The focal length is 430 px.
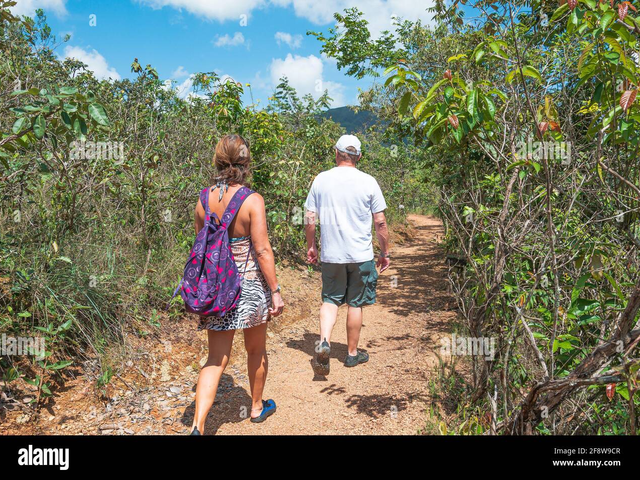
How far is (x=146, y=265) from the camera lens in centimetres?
410

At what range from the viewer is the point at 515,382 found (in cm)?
264

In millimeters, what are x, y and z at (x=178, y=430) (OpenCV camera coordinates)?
(-941, 1271, 2897)

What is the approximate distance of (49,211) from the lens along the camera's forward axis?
3832 mm

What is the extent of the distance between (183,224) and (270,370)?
84.0 inches

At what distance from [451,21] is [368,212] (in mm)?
1618

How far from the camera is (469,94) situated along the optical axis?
2.20 m

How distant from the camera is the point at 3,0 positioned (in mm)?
2840

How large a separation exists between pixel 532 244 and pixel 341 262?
1.40m

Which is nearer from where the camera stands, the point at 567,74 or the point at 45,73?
the point at 567,74

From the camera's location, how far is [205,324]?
8.39ft

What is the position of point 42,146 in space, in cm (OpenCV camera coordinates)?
(-247, -83, 386)

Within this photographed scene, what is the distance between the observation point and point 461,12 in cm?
487

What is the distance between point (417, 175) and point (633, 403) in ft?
45.0

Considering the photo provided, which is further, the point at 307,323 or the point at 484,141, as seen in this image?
the point at 307,323

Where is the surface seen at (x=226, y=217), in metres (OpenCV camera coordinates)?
(-0.54, -0.13, 2.52)

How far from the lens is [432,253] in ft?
29.3

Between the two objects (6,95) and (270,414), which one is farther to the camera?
(6,95)

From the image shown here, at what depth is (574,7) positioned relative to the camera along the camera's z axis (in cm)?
190

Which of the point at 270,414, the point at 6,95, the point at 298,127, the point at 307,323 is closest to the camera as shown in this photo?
the point at 270,414

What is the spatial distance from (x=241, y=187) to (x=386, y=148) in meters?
10.4

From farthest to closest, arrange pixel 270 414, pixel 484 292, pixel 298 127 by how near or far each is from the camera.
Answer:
pixel 298 127, pixel 270 414, pixel 484 292

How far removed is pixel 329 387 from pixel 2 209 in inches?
118
